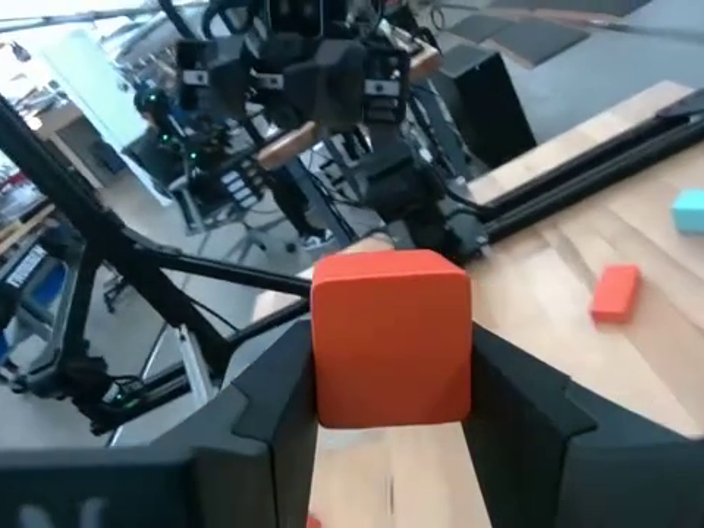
Query: So how far away from us is the surface at (3, 28) in this picture? Round it.
Result: 408 cm
Query: From where the camera is, is the red-pink block near (392, 345) the more distant one compared to the surface at (534, 85)? Reply YES or NO.
Result: NO
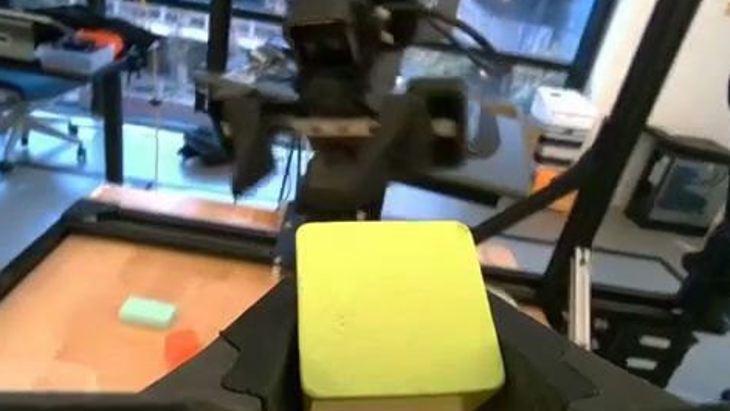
Query: So how far away from us is the surface at (399, 53) in this picture? Round it.
Result: 38 cm
Query: From where the camera is, is the lime block near (397, 309) the more distant one compared to the surface at (647, 354)? Reply YES or NO.
Result: NO
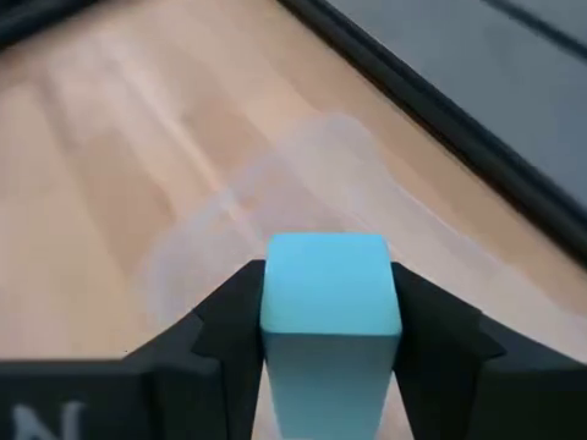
Query: So how far away from us is the surface at (37, 236) in this picture? Round it.
Result: 28 cm
Query: From where the camera is, is the teal block near (330, 293) the more distant one compared to the surface at (269, 92)? Reply YES or NO.
Result: NO
